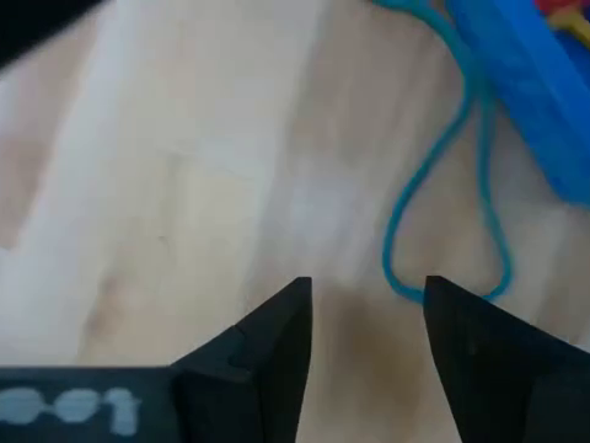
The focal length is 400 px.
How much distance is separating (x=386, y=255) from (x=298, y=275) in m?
0.03

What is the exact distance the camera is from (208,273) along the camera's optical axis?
13.3 cm

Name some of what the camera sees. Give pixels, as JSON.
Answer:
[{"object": "thin blue band", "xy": [398, 218]}]

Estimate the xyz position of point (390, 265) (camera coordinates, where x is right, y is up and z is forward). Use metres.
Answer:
(0.028, -0.013, 0.114)

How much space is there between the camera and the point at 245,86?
0.452 feet

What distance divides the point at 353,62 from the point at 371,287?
2.79 inches

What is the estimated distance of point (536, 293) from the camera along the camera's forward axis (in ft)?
0.33

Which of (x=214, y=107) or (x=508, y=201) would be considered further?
(x=214, y=107)

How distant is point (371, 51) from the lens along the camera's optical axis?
0.12 metres

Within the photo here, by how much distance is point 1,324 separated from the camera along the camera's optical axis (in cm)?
15.9

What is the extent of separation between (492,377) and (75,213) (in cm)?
14.8

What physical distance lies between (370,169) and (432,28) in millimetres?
47

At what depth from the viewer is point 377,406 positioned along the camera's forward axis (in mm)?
110

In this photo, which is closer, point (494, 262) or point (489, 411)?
point (489, 411)

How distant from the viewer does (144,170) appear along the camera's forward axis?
14.7 cm

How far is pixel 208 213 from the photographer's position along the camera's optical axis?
136mm

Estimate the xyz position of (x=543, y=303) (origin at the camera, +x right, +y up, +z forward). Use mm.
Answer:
(66, -22, 99)

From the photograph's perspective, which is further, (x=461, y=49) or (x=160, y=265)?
(x=160, y=265)
